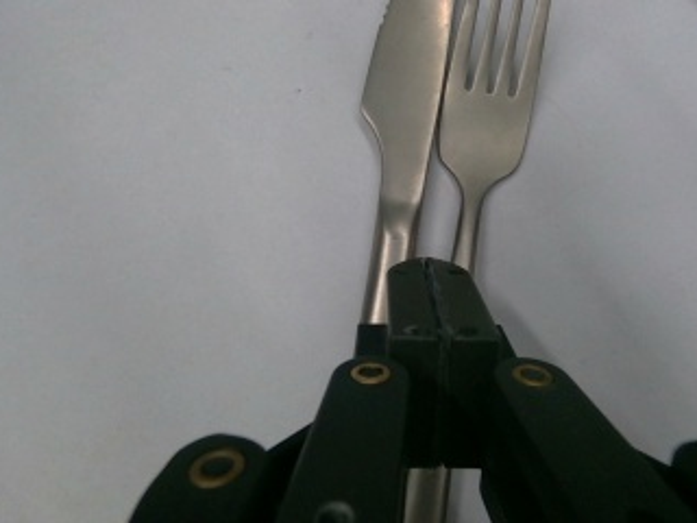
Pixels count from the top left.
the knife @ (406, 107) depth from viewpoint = 13 cm
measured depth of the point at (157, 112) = 14 cm
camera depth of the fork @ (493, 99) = 12 cm
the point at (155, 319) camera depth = 12 cm
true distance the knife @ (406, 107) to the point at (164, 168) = 7 cm
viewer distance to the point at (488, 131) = 12 cm
